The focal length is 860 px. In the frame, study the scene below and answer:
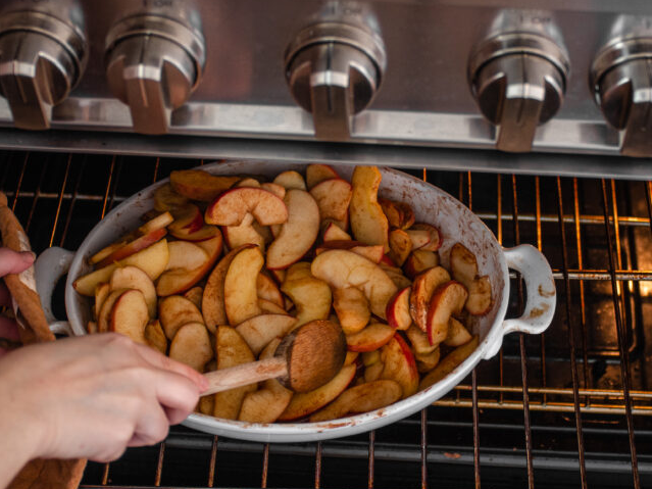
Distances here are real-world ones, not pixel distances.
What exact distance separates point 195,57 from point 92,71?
110 mm

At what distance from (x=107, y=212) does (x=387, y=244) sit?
15.8 inches

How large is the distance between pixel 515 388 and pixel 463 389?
0.30ft

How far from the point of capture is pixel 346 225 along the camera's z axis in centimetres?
110

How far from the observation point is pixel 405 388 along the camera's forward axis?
3.20ft

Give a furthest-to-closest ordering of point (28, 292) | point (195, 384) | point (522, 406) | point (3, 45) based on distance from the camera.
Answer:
1. point (522, 406)
2. point (28, 292)
3. point (195, 384)
4. point (3, 45)

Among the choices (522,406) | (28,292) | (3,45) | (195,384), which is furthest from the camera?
(522,406)

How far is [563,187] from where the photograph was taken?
139 cm

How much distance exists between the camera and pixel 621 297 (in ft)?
4.27

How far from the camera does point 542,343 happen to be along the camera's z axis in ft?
4.03

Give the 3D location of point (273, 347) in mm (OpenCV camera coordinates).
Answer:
(-58, 116, 984)

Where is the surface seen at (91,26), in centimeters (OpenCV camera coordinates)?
(-17, -16, 65)

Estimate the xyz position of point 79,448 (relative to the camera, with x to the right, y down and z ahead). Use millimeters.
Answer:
(-194, 161, 699)

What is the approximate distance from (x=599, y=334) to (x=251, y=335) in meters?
0.56

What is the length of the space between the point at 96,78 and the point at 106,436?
291 mm

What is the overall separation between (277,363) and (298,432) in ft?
0.25

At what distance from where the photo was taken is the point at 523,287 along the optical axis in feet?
4.10

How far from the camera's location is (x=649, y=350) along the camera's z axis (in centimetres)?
124

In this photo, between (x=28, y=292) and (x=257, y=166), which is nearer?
(x=28, y=292)

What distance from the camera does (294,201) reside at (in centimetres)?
108

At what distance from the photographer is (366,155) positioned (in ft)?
2.47

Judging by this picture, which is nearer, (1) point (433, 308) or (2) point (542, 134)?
(2) point (542, 134)

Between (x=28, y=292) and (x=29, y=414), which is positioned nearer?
(x=29, y=414)
